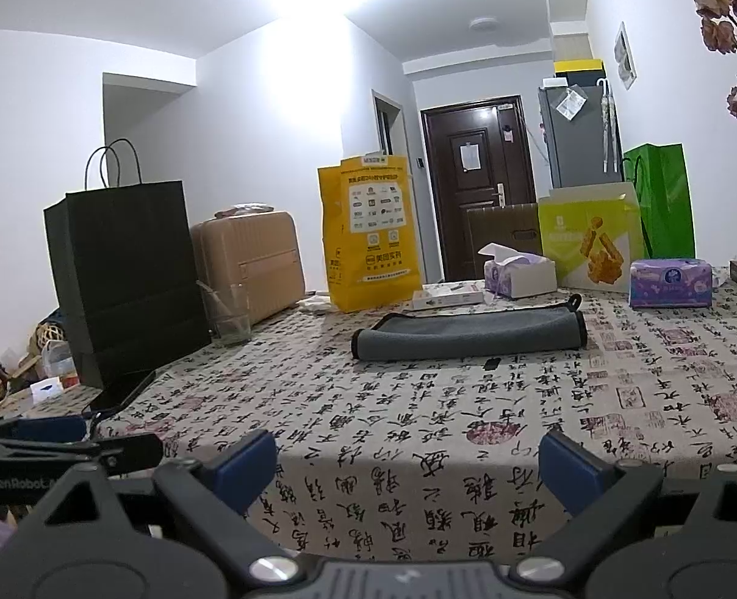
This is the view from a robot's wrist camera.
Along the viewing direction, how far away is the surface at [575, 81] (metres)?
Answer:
2.99
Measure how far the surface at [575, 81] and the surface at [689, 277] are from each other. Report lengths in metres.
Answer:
3.17
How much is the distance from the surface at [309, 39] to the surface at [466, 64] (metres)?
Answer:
2.23
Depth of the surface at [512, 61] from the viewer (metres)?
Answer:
4.46
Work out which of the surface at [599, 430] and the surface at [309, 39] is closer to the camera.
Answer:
surface at [599, 430]
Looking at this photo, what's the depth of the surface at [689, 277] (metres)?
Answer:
0.55
